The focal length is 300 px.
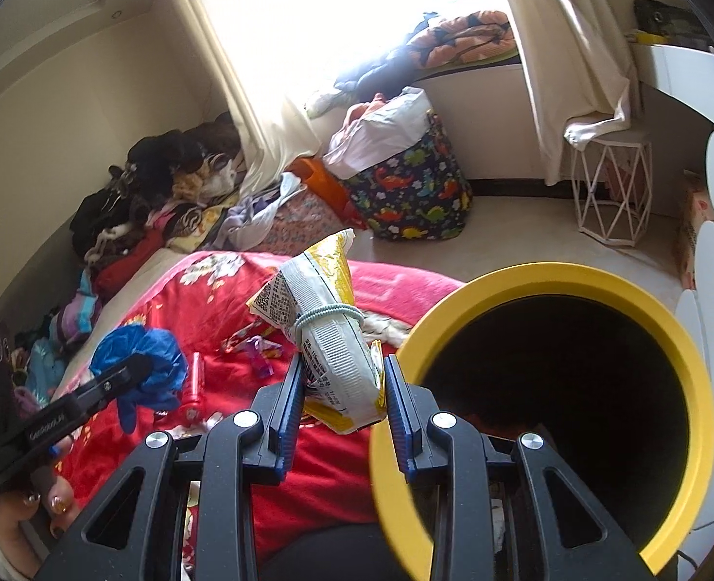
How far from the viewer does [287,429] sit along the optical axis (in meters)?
0.078

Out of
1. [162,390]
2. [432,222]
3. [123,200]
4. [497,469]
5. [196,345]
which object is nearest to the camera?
[497,469]

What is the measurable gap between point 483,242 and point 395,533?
1173 mm

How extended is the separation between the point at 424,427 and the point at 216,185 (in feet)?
6.038

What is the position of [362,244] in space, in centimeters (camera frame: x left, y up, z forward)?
(-3.0, 23.1, 148.2)

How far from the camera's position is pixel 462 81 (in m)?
0.992

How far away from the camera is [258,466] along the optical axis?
0.208ft

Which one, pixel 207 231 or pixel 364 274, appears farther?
pixel 207 231

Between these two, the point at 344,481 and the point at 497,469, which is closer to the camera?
the point at 497,469

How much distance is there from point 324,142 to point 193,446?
1799 millimetres

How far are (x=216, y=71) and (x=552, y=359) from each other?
6.645 ft

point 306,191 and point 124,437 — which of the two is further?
point 306,191

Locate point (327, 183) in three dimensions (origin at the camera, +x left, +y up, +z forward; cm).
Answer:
(16.3, 61.3, 162.9)

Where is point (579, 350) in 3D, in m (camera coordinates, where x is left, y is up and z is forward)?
(-0.215, -0.057, 0.224)

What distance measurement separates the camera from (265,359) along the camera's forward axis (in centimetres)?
30.3

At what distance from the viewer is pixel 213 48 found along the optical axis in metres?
1.172

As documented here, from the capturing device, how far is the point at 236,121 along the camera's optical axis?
161.5 centimetres

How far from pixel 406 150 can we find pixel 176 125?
2.126m

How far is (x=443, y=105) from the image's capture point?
112.1cm

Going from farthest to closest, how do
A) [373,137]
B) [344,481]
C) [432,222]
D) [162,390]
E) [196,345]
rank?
[432,222] > [373,137] > [196,345] > [344,481] > [162,390]

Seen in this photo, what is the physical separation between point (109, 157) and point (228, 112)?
1.065m

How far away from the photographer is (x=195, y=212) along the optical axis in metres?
1.529

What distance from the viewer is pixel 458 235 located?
4.017 ft
